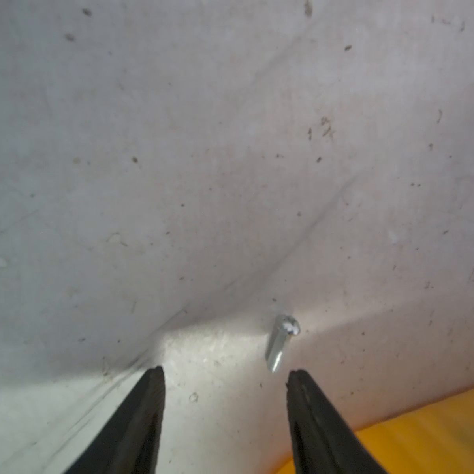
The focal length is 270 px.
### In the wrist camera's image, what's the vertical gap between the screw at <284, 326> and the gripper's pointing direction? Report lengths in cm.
0.8 centimetres up.

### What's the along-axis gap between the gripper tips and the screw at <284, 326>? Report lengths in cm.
~1.8 centimetres.

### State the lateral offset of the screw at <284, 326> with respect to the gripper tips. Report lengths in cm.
2.2 centimetres to the right.

